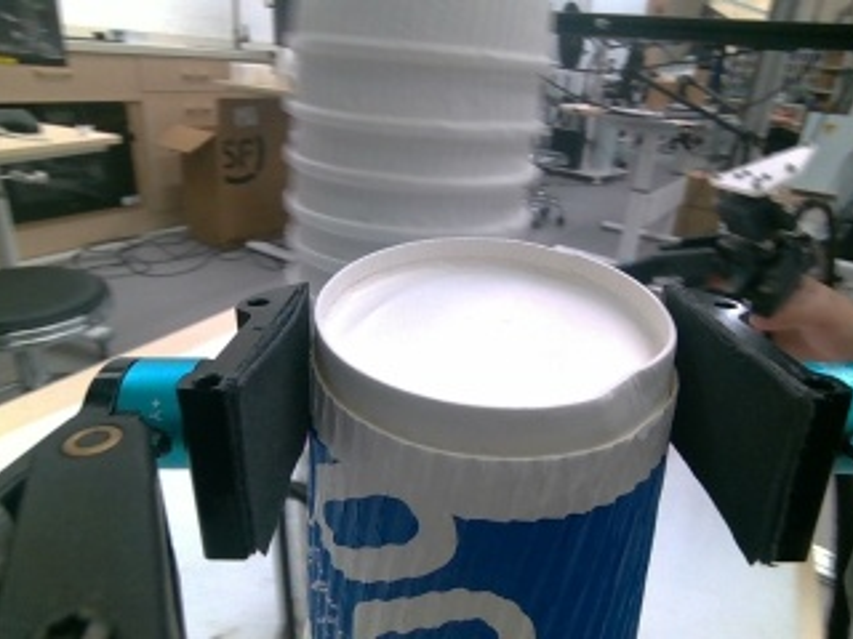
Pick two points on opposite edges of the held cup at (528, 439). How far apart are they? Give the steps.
Physical size ~ 4.9 cm
Edges: (316, 436), (665, 441)
Size in pixels = sqrt((665 - 316)**2 + (441 - 436)**2) = 349 px
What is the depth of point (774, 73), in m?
1.79
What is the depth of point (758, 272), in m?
0.41
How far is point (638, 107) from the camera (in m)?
1.66
